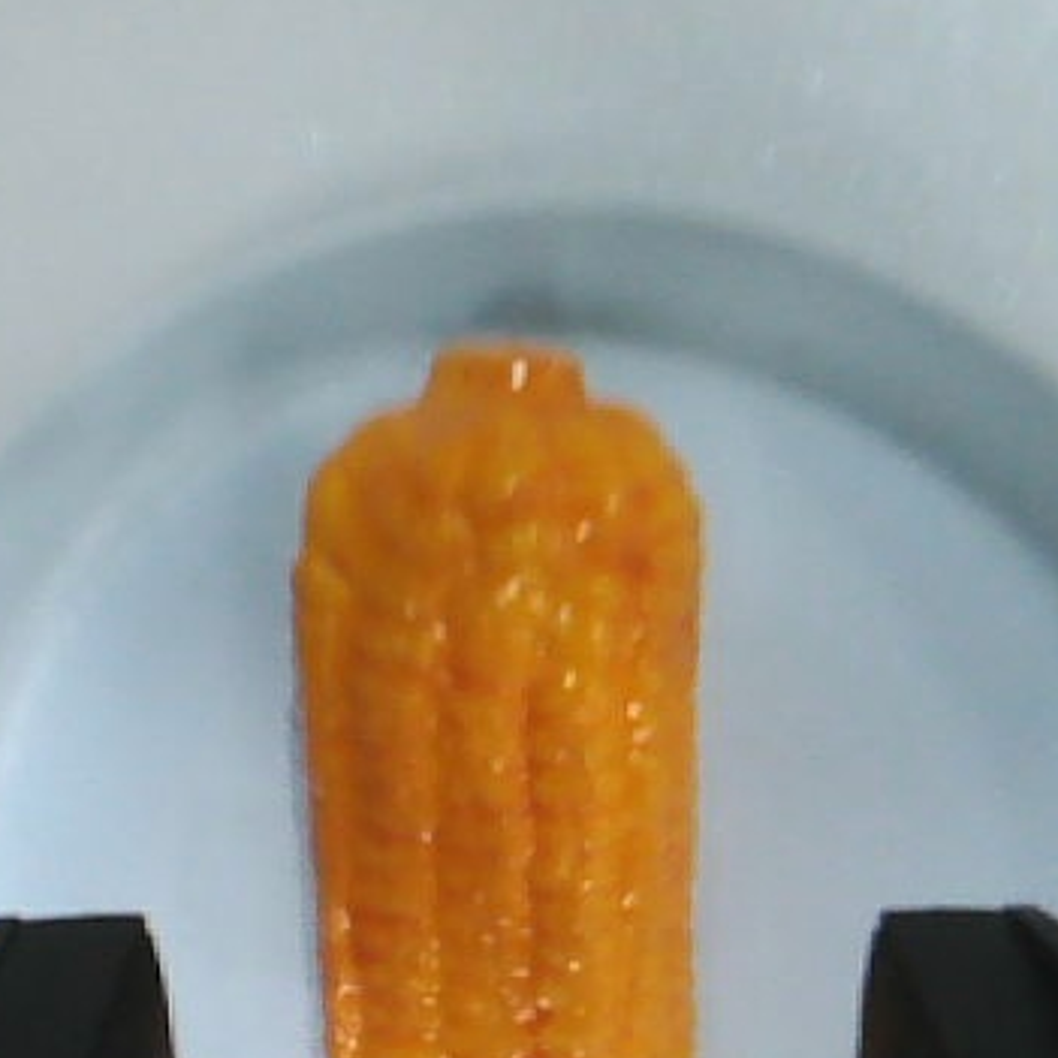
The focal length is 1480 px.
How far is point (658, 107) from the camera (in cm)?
18.5
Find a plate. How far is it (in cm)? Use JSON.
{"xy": [987, 679], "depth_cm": 18.5}
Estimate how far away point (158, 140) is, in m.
0.19
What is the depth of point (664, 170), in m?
0.18
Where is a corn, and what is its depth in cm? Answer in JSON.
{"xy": [498, 565], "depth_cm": 14.9}
